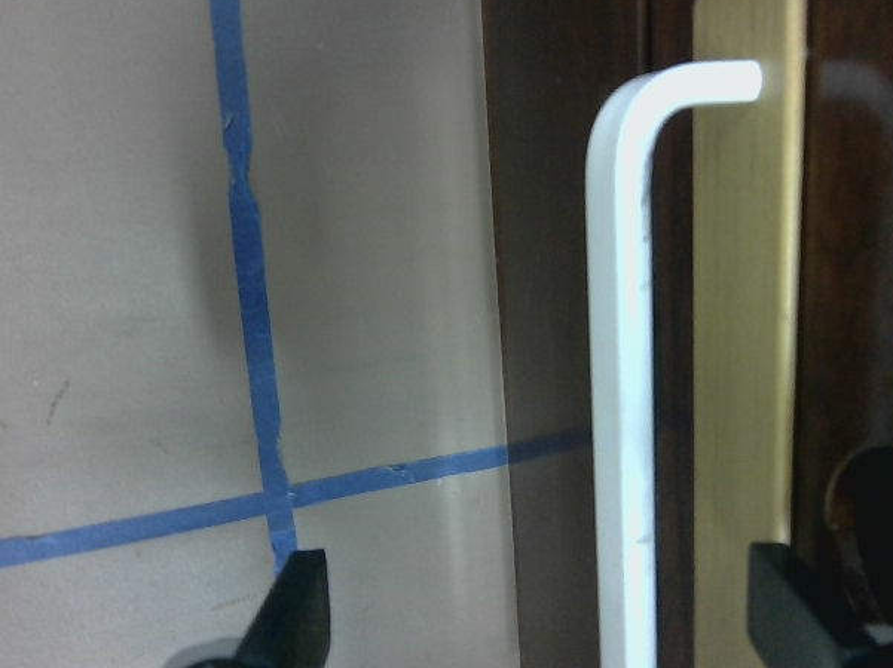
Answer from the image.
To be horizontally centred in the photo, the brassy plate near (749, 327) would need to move left.
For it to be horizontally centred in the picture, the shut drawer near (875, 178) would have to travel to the left.
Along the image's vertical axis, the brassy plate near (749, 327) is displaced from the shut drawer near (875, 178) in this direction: down.
